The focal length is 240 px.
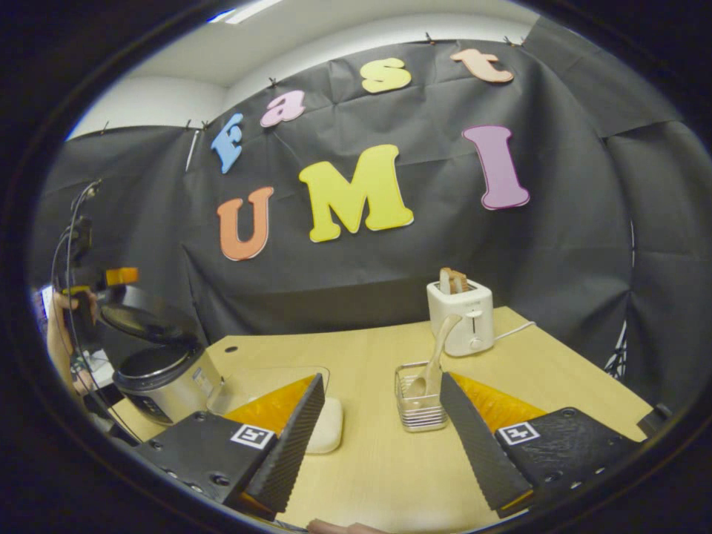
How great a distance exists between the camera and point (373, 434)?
11.07 inches

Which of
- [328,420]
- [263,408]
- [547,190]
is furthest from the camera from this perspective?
[547,190]

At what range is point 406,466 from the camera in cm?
19.6

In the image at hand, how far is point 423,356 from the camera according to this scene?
530 mm

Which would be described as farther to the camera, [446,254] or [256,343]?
[256,343]

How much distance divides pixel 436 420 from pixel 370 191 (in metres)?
0.699

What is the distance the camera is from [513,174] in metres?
0.556

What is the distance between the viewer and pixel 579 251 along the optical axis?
51.4 cm

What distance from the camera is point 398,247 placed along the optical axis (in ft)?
2.371

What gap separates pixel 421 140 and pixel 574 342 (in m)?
0.900

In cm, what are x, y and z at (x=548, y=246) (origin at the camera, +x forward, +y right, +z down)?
(56.7, 57.3, -8.8)

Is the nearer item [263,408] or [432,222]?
[263,408]

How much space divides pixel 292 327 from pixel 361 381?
1.635ft

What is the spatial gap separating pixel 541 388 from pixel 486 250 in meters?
0.475

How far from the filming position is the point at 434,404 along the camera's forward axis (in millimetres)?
256

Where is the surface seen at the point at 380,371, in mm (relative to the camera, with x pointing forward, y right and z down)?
(491, 53, 261)

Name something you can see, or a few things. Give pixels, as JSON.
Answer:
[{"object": "rice cooker", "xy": [160, 378]}, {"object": "wooden spoon", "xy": [436, 352]}, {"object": "wire chopstick holder", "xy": [417, 407]}, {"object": "white toaster", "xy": [463, 309]}]

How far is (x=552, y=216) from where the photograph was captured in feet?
1.784
